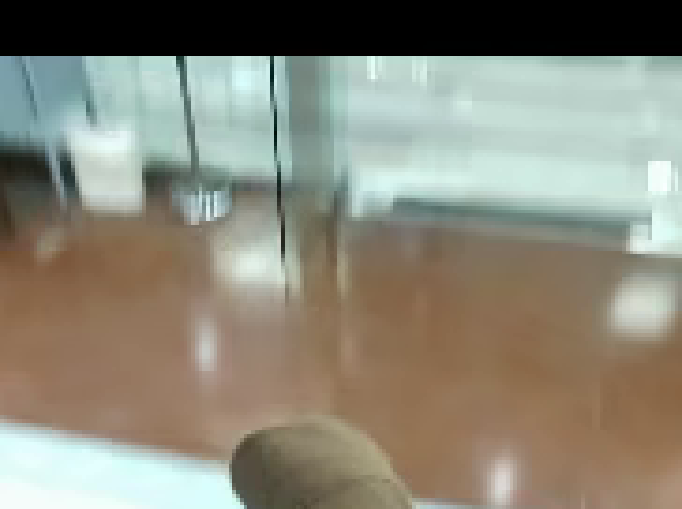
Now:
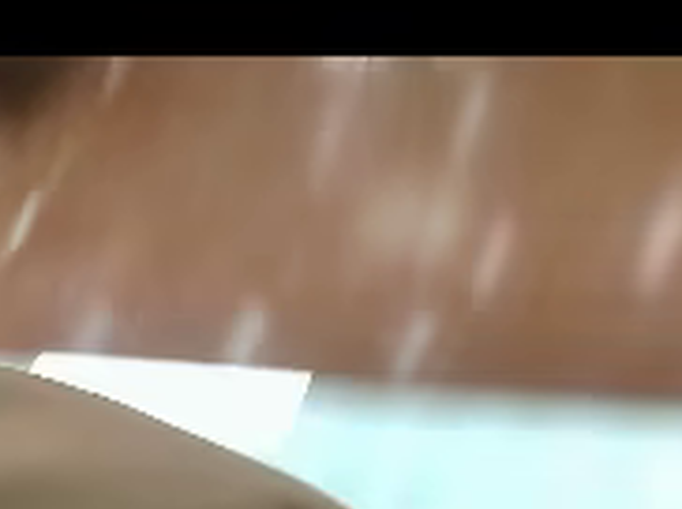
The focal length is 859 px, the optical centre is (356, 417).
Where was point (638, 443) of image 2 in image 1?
out of view
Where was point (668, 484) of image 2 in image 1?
out of view
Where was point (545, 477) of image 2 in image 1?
out of view
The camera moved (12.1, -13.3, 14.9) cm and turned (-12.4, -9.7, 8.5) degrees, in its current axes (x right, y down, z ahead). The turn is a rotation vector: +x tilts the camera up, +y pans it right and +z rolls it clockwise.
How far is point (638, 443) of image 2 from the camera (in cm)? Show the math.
In image 1: out of view, so can't triangulate
Depth ≈ 71.3 cm
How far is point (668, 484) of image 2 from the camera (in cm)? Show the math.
In image 1: out of view, so can't triangulate
Depth ≈ 68.7 cm
